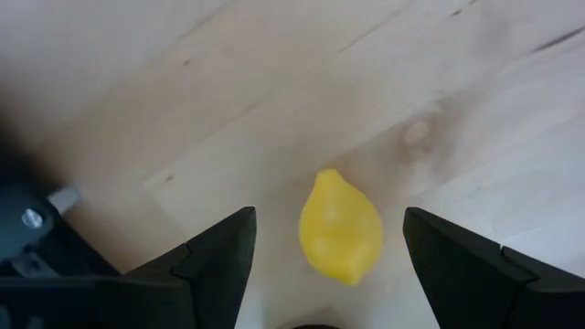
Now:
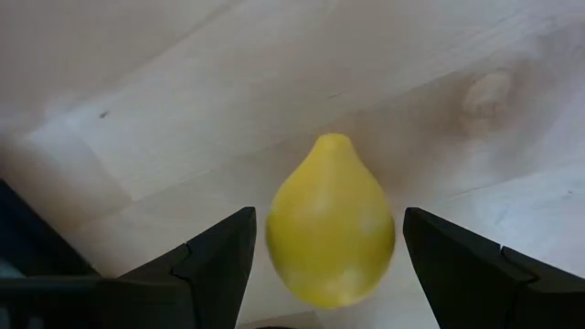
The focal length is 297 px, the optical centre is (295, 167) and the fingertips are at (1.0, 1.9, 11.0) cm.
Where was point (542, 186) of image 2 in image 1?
[463, 184]
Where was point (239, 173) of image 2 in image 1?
[268, 206]
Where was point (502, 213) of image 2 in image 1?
[444, 205]
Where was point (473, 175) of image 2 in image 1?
[421, 183]
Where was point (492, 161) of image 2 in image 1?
[430, 173]
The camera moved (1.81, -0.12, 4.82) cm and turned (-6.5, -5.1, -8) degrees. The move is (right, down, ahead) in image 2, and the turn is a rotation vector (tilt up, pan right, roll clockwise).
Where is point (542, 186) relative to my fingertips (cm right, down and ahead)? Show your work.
Same point in image 1: (463, 184)
Lens distortion: small
Without the rotation = (463, 184) rotated by (6.5, 5.1, 8) degrees = (497, 177)
Parallax in x = 497 - 542 = -45 px
Pixels from centre = 497 - 295 = 202 px
Depth = (focal length × move right - pixels from centre × move ahead) / parallax = (297 × 1.81 - 202 × 4.82) / (-45) = (537.57 - 973.64) / (-45) = -436.07 / (-45) = 9.7 cm
Right of the camera = (x - centre x) × depth / focal length = (542 - 295) × 9.7 / 297 = 8.1 cm
Down from the camera = (y - centre y) × depth / focal length = (186 - 167) × 9.7 / 297 = 0.6 cm
From the fingertips = (right, down, depth) - fingertips = (8.1, 0.6, 9.7) - (1.0, 1.9, 11.0) = (7.1, -1.3, -1.3) cm
Would the fingertips close on that exact spot? no
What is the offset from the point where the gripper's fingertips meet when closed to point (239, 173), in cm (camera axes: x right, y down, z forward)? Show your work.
Same point in image 1: (268, 206)
Lens distortion: small
Without the rotation = (268, 206) rotated by (6.5, 5.1, 8) degrees = (292, 170)
Parallax in x = 292 - 239 = 53 px
Pixels from centre = 292 - 295 = -3 px
Depth = (focal length × move right - pixels from centre × move ahead) / parallax = (297 × 1.81 - (-3) × 4.82) / 53 = (537.57 - (-14.46)) / 53 = 552.03 / 53 = 10.4 cm
Right of the camera = (x - centre x) × depth / focal length = (239 - 295) × 10.4 / 297 = -2.0 cm
Down from the camera = (y - centre y) × depth / focal length = (173 - 167) × 10.4 / 297 = 0.2 cm
From the fingertips = (right, down, depth) - fingertips = (-2.0, 0.2, 10.4) - (1.0, 1.9, 11.0) = (-3.0, -1.7, -0.6) cm
Would the fingertips close on that exact spot? no
